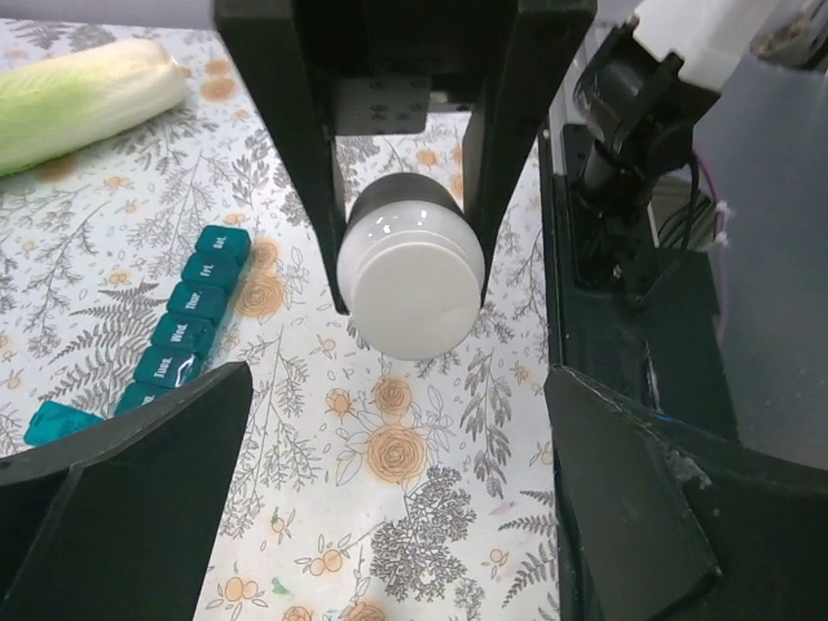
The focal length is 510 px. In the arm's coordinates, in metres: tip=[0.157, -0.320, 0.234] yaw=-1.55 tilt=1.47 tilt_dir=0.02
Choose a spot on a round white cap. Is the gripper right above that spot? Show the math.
Round white cap: pixel (415, 294)
Going straight down, the gripper lands at: (401, 525)
Offset right in the image ~ 0.005 m
Offset up in the image ~ 0.020 m
Image right, in the arm's axes = (cos(yaw), sin(yaw)) = (cos(-1.55), sin(-1.55)) = (0.021, -1.000)
Image up, in the arm's axes = (-sin(yaw), cos(yaw)) = (1.000, 0.021)
Move = offset right * image right + offset up * image up = 0.005 * (0.021, -1.000) + 0.020 * (1.000, 0.021) = (0.020, -0.005) m
Goal = tip + move = (0.157, -0.320) + (0.020, -0.005) = (0.177, -0.325) m
Distance to move = sqrt(0.020**2 + (-0.005)**2) = 0.021 m
Lined up (within 0.02 m)? 0.021 >= 0.02, so no
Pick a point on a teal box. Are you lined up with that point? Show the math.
Teal box: pixel (164, 368)
Going straight down, the gripper lands at: (401, 525)
Offset right in the image ~ -0.167 m
Offset up in the image ~ 0.097 m
Image right, in the arm's axes = (cos(yaw), sin(yaw)) = (cos(-1.55), sin(-1.55)) = (0.021, -1.000)
Image up, in the arm's axes = (-sin(yaw), cos(yaw)) = (1.000, 0.021)
Move = offset right * image right + offset up * image up = -0.167 * (0.021, -1.000) + 0.097 * (1.000, 0.021) = (0.093, 0.169) m
Goal = tip + move = (0.157, -0.320) + (0.093, 0.169) = (0.250, -0.151) m
Distance to move = sqrt(0.093**2 + 0.169**2) = 0.193 m
Lined up (within 0.02 m)? 0.193 >= 0.02, so no
